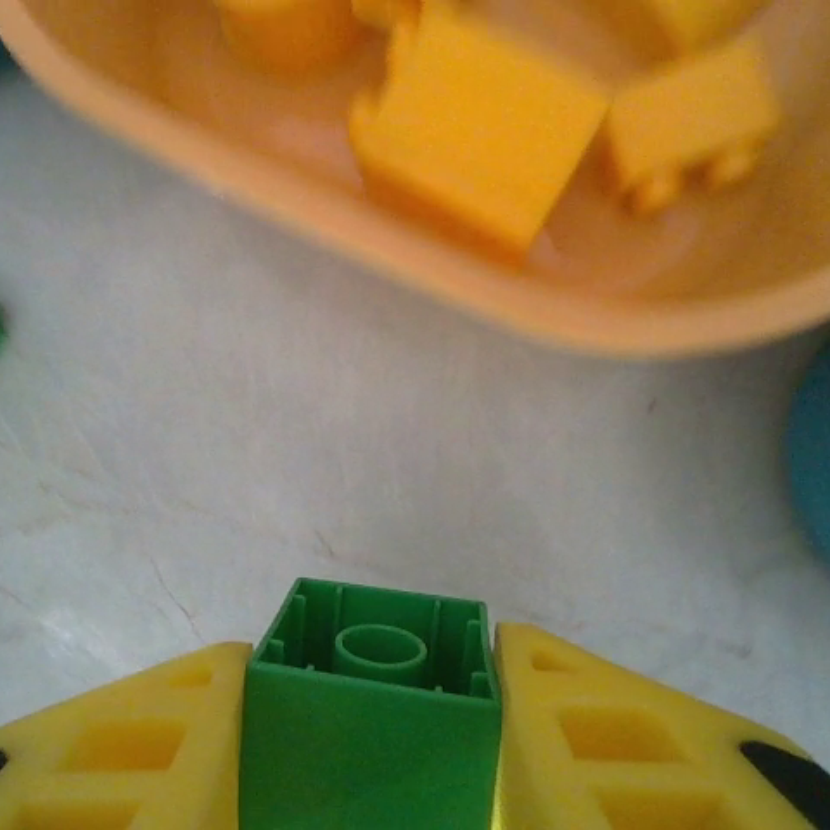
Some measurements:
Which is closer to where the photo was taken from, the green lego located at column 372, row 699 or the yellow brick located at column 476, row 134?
the green lego

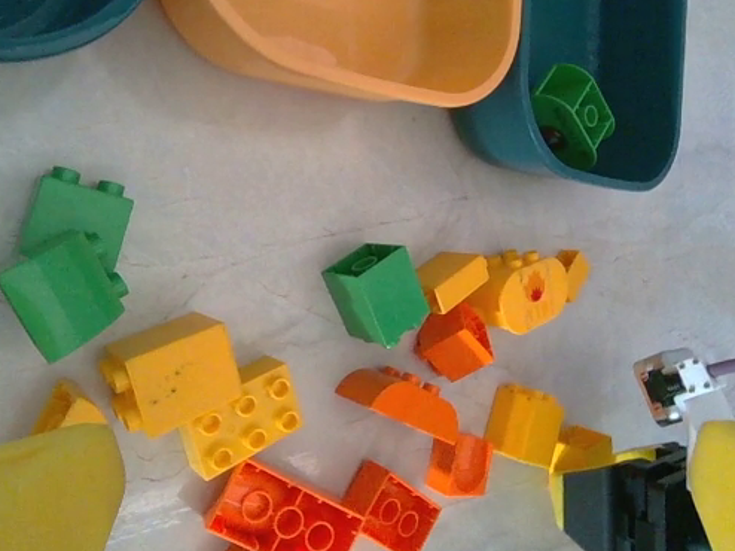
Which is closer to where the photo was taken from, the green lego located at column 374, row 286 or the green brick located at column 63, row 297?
the green brick

